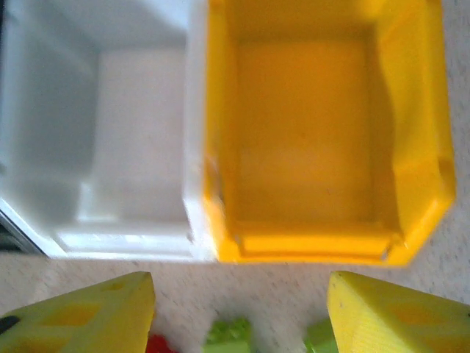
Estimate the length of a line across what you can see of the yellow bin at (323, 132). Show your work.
Actual span ≈ 12.1 cm
Opposite edges: (203, 133), (450, 133)
Span in pixels = 450 − 203 = 247 px
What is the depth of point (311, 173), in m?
0.215
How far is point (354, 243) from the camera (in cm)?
17.0
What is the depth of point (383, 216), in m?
0.188
